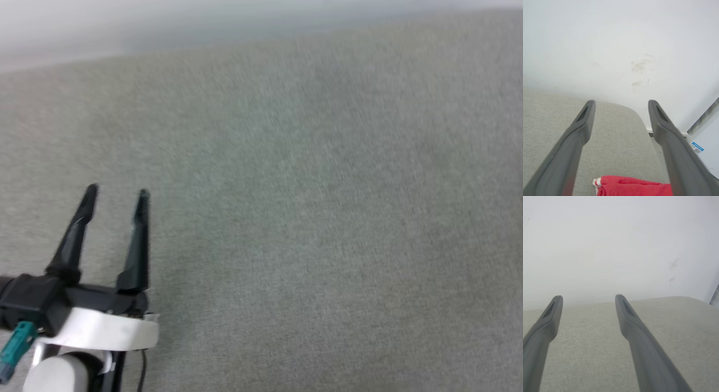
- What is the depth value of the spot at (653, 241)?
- 67 centimeters.
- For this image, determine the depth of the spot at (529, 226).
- 39 centimeters.
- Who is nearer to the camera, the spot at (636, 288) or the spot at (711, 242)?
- The spot at (636, 288).
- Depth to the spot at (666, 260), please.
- 76 centimeters.
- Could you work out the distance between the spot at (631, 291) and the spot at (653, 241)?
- 27 centimeters.
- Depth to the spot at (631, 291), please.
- 73 centimeters.
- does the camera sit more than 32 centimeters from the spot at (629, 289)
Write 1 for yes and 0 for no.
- 1
